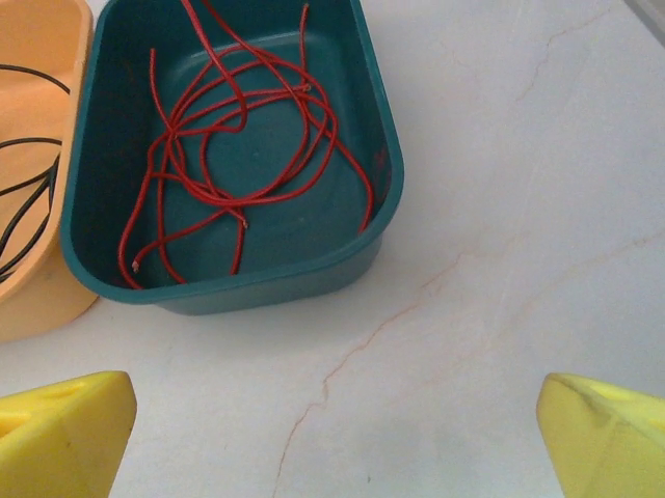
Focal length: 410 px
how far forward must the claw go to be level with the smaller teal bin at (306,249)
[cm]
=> 14 centimeters
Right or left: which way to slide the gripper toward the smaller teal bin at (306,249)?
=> Left
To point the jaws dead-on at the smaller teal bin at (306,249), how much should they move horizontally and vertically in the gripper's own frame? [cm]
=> Left by 2 centimeters / down by 4 centimeters
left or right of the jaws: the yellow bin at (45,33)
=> Left
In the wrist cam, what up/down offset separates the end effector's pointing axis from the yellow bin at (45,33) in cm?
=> Up by 8 centimeters
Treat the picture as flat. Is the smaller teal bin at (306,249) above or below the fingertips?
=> Above
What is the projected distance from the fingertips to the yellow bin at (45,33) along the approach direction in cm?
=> 27 centimeters
